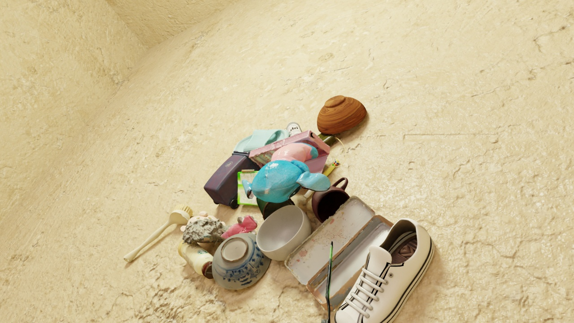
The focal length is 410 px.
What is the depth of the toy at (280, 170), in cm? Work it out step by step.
Opposite edges: (247, 197), (326, 176)
Actual span ≈ 19.2 cm
Span in the image = sqrt((326 - 247)^2 + (197 - 176)^2) = 82 px
Distance = focal length * actual span / span in the image = 410 * 19.2 / 82 = 96.0 cm
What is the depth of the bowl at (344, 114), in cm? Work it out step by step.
Opposite edges: (317, 115), (366, 114)
Actual span ≈ 13.8 cm
Span in the image = sqrt((366 - 317)^2 + (115 - 114)^2) = 49 px
Distance = focal length * actual span / span in the image = 410 * 13.8 / 49 = 115.5 cm
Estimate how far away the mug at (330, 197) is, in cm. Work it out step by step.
Opposite edges: (311, 202), (348, 182)
Actual span ≈ 9.6 cm
Span in the image = sqrt((348 - 311)^2 + (202 - 182)^2) = 42 px
Distance = focal length * actual span / span in the image = 410 * 9.6 / 42 = 93.7 cm
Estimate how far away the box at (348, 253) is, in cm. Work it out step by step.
Opposite edges: (370, 207), (307, 289)
Actual span ≈ 21.2 cm
Span in the image = sqrt((370 - 307)^2 + (289 - 207)^2) = 103 px
Distance = focal length * actual span / span in the image = 410 * 21.2 / 103 = 84.4 cm
